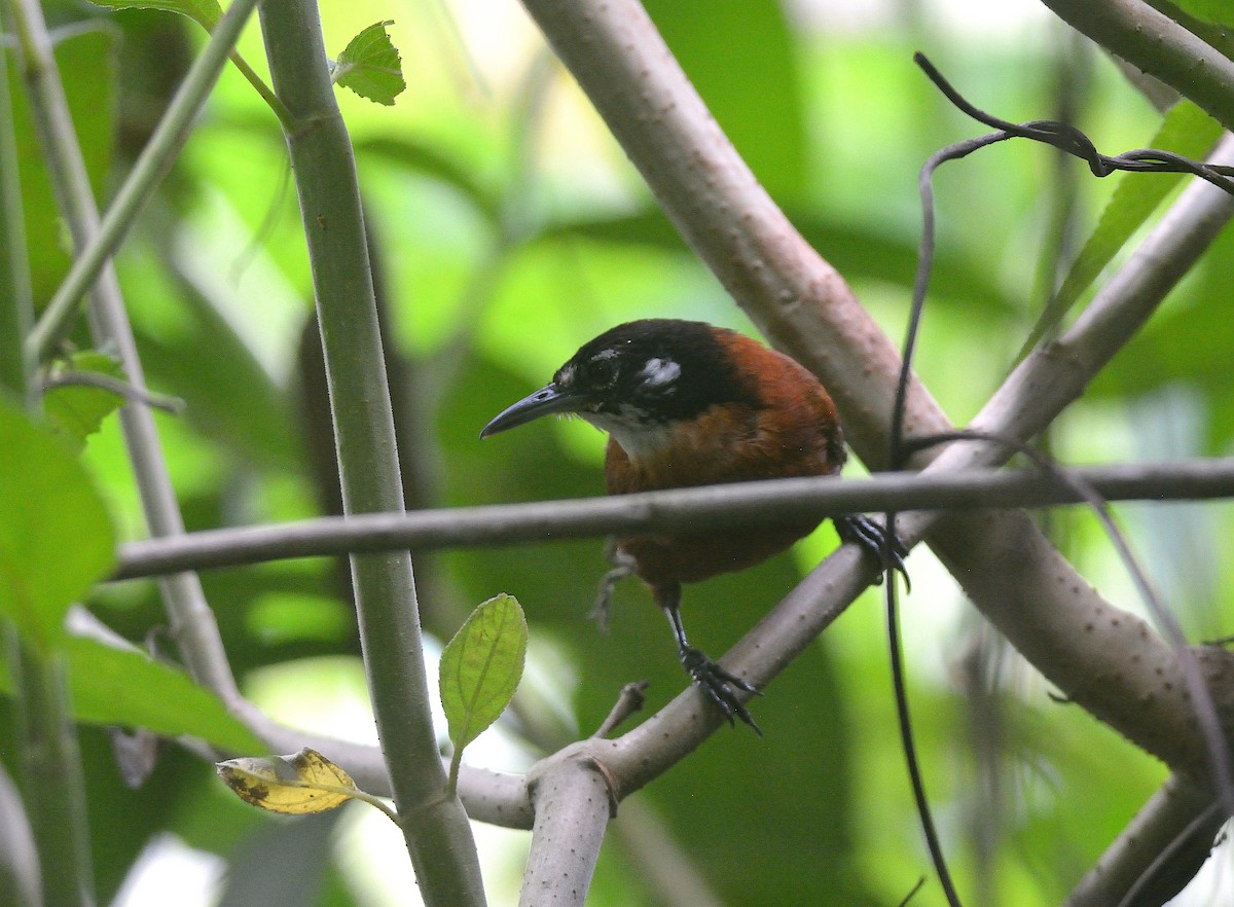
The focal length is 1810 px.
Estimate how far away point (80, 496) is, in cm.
26.1
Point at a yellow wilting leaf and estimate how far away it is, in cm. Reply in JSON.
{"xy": [294, 784], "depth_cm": 34.6}
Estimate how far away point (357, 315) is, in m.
0.316
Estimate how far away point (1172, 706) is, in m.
0.469
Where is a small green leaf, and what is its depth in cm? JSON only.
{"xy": [1130, 210], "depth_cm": 39.3}
